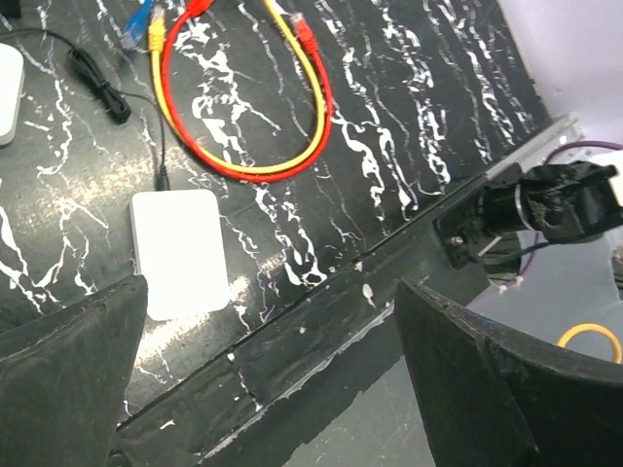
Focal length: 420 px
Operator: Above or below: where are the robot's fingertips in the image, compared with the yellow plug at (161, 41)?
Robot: In the image, the robot's fingertips are below the yellow plug at (161, 41).
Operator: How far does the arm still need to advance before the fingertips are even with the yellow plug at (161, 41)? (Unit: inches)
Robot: Roughly 11.4 inches.
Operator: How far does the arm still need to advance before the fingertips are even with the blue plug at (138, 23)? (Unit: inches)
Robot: Roughly 10.7 inches.
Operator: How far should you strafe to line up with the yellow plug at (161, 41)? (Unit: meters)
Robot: 0.100 meters to the left, more or less.
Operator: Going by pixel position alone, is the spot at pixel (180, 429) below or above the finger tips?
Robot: In the image, the spot at pixel (180, 429) is below the finger tips.
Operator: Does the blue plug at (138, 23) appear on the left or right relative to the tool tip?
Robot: Left.
